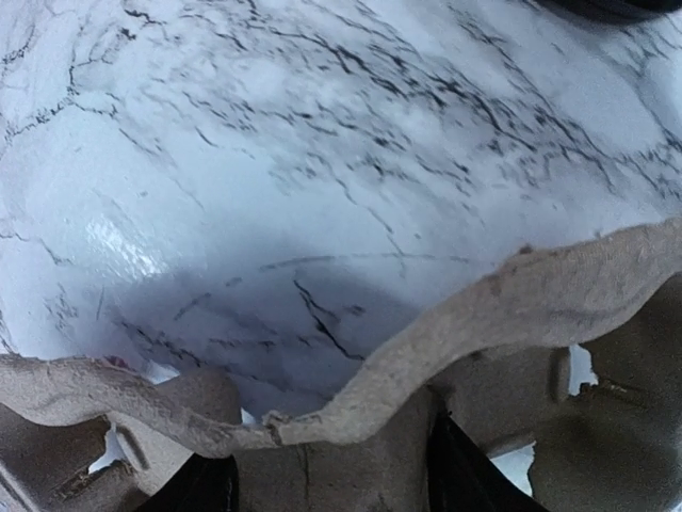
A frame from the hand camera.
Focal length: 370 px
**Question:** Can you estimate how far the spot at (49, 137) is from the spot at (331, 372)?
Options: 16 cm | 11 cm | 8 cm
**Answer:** 11 cm

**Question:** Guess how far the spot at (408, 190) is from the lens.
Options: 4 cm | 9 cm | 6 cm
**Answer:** 9 cm

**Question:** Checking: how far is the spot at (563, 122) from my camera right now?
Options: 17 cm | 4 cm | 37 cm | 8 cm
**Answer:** 8 cm

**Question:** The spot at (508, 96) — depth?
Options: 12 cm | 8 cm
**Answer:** 8 cm

